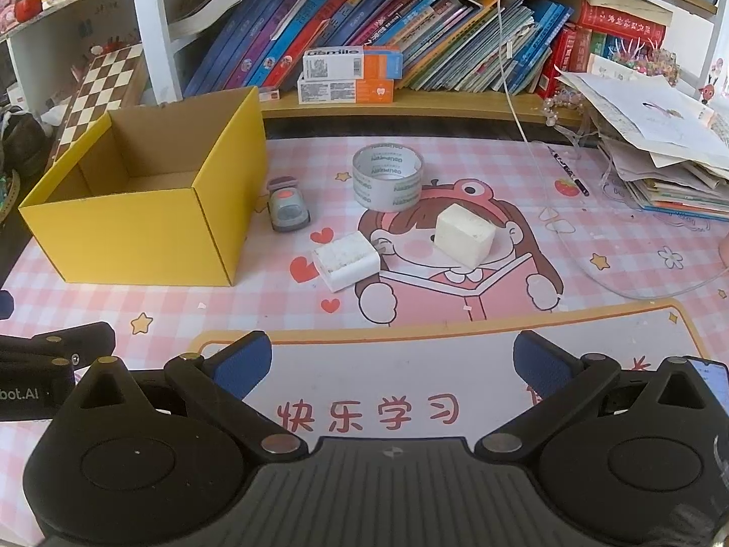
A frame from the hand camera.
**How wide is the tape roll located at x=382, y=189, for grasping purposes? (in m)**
0.077 m

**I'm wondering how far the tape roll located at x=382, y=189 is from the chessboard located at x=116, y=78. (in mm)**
488 mm

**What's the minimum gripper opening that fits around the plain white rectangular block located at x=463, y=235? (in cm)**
5.9 cm

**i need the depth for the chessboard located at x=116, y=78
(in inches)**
17.5 in

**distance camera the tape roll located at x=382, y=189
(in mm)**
403 mm

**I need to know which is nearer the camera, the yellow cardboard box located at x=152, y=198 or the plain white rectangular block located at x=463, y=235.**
the yellow cardboard box

